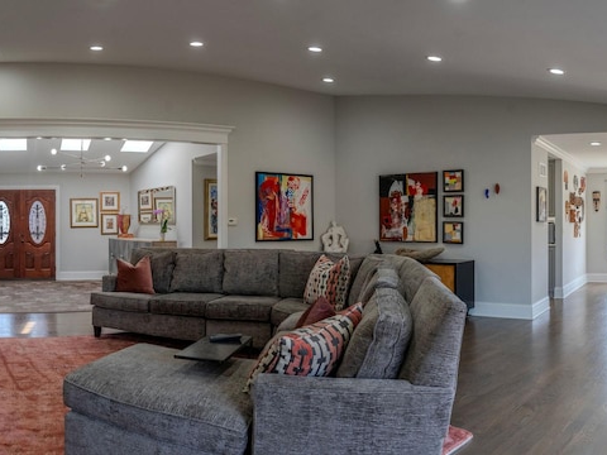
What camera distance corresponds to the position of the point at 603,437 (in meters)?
3.14

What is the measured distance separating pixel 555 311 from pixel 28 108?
6.86 meters

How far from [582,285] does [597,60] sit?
7084 millimetres

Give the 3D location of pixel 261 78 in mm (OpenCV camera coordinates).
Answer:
(-518, -1831, 7433)

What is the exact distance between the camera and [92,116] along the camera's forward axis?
274 inches

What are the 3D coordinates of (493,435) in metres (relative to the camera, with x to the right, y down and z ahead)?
(1.03, 1.12, 3.18)

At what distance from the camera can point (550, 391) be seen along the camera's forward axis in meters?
4.04

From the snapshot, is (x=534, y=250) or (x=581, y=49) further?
(x=534, y=250)

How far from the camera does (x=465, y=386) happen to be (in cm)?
416

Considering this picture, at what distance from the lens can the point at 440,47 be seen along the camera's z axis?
508 cm

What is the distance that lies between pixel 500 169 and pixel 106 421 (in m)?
5.83

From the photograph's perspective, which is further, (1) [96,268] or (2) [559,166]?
(1) [96,268]

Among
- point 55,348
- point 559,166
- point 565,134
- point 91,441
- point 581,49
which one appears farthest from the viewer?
point 559,166

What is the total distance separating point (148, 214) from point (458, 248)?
6478mm

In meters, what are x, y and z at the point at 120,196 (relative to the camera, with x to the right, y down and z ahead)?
(-3.85, -0.65, 12.93)

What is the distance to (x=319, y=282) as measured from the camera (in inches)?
197

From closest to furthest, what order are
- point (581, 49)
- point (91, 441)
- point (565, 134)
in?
point (91, 441)
point (581, 49)
point (565, 134)

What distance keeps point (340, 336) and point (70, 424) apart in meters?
1.29

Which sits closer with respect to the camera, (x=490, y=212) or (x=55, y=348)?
(x=55, y=348)

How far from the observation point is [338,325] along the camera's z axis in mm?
2433

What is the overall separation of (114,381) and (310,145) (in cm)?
583

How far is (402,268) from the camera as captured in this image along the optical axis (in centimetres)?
387

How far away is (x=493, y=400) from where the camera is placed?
3830mm
